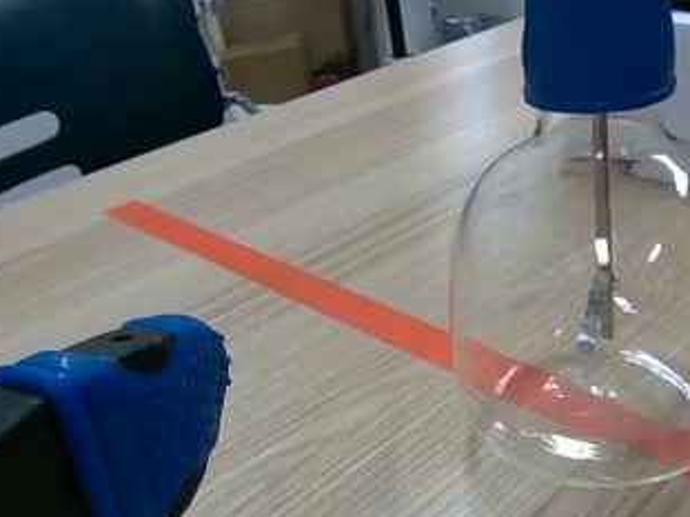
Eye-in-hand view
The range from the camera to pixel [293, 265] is 41.4 cm.
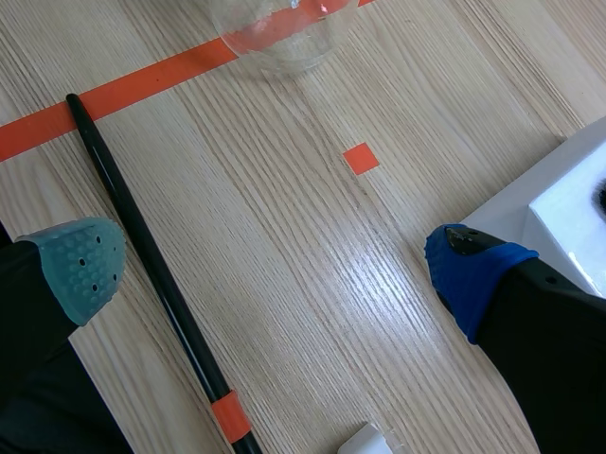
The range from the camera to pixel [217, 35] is 25.6 cm.
